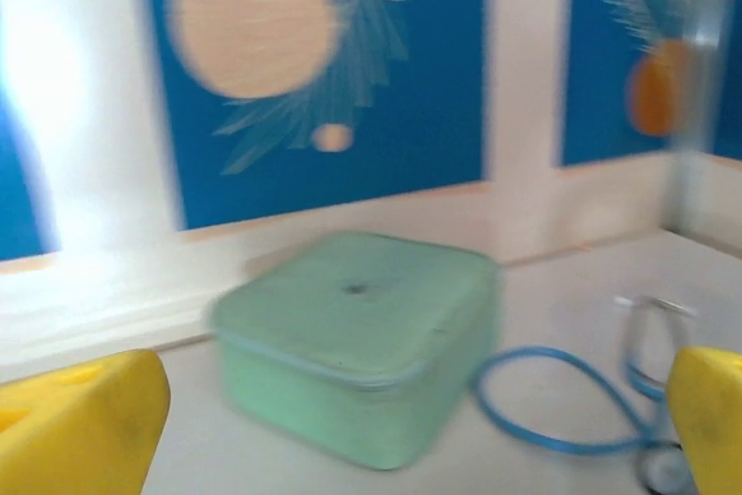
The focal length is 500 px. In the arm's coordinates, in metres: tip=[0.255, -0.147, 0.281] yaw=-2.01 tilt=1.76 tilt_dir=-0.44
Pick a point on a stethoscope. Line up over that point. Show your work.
Stethoscope: pixel (661, 466)
Spot straight below the gripper: below the picture
Offset right in the picture ≈ 0.185 m
Offset up in the picture ≈ 0.237 m
Picture right, in the arm's axes = (cos(yaw), sin(yaw)) = (cos(-2.01), sin(-2.01)) = (-0.425, -0.905)
Picture up, in the arm's axes = (-sin(yaw), cos(yaw)) = (0.905, -0.425)
Move = offset right × picture right + offset up × picture up = 0.185 × (-0.425, -0.905) + 0.237 × (0.905, -0.425) = (0.136, -0.268) m
Goal = tip + move = (0.255, -0.147) + (0.136, -0.268) = (0.391, -0.415) m
Distance to move = √(0.136² + (-0.268)²) = 0.301 m
Lined up before moving (within 0.02 m)? 0.301 ≥ 0.02, so no
